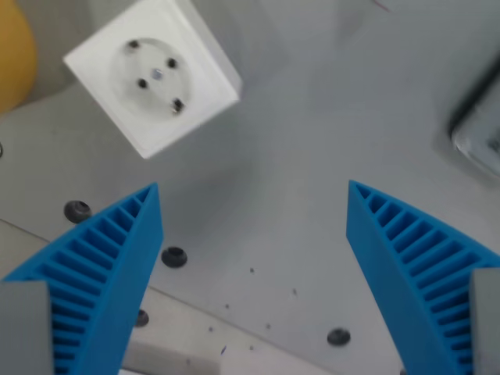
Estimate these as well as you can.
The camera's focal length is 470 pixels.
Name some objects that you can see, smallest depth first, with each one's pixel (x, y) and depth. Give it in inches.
- white power socket: [157, 70], 9.5 in
- yellow round object: [18, 56], 9.8 in
- black and silver device: [474, 127], 11.0 in

